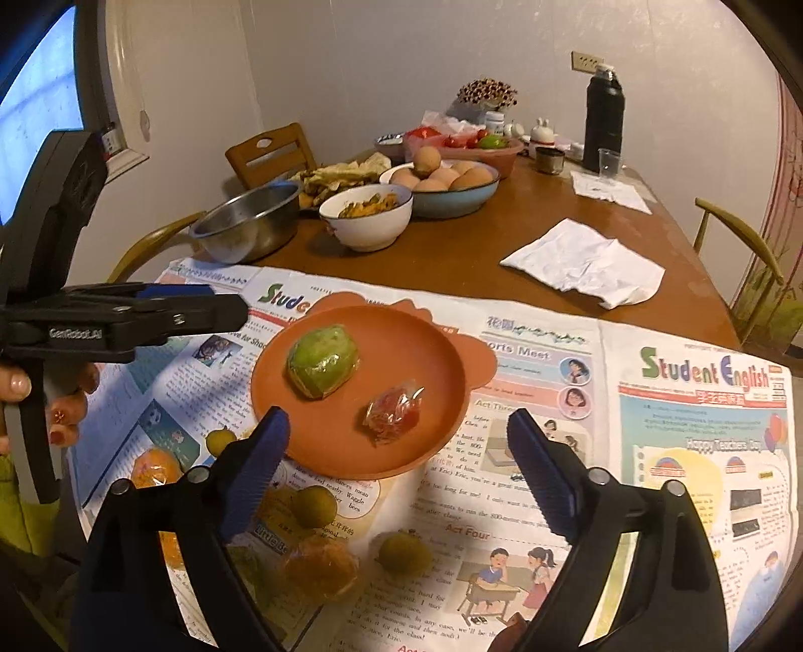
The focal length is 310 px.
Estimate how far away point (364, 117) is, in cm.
99.2
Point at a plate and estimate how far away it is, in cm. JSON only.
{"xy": [321, 446], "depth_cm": 18.4}
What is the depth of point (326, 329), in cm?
21.0
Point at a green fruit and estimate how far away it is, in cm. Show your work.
Position in the image: (322, 367)
Edge pixels: (302, 336), (340, 387)
Apparent size = √((340 − 302)² + (387 − 336)²) = 64 px
True size ≈ 4.3 cm
Distance from the camera = focal length × true size / apparent size = 310 × 4.3 / 64 = 20.8 cm
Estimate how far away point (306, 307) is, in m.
0.29
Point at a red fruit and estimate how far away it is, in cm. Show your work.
Position in the image: (393, 413)
Edge pixels: (367, 429), (421, 396)
Apparent size = √((421 − 367)² + (429 − 396)²) = 63 px
True size ≈ 3.7 cm
Distance from the camera = focal length × true size / apparent size = 310 × 3.7 / 63 = 18.2 cm
